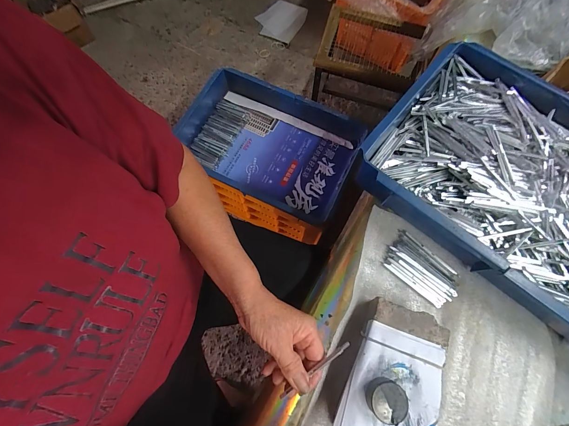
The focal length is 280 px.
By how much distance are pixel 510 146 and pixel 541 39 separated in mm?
270

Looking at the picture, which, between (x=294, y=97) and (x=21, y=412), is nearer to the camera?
(x=21, y=412)

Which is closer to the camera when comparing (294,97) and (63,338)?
(63,338)

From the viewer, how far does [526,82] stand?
399mm

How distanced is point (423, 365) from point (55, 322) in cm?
34.8

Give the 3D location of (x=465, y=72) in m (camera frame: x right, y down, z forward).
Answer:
(0.278, -0.216, 0.430)

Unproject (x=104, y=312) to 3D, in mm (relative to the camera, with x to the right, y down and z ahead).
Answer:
(-142, 78, 228)

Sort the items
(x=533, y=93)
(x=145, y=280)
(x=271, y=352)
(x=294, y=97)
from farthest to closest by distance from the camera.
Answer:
1. (x=294, y=97)
2. (x=533, y=93)
3. (x=271, y=352)
4. (x=145, y=280)

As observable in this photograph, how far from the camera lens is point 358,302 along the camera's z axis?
0.37 metres

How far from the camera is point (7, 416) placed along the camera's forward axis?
182 millimetres

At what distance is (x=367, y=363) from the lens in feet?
1.05

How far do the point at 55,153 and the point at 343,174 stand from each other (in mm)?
602

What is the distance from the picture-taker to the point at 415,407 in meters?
0.30

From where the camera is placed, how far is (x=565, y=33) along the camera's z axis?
1.495ft

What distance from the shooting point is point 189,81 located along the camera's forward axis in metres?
1.06

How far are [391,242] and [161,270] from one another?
11.61 inches

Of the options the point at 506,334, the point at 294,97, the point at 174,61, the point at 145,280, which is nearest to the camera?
the point at 145,280

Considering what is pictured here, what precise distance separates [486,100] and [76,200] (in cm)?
51.1

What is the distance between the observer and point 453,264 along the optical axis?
0.39 meters

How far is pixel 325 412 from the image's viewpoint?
34.0 cm

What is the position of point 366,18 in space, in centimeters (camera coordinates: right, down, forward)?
(23.4, -55.5, 80.2)

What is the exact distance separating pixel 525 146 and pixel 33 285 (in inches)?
21.54

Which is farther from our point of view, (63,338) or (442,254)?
(442,254)
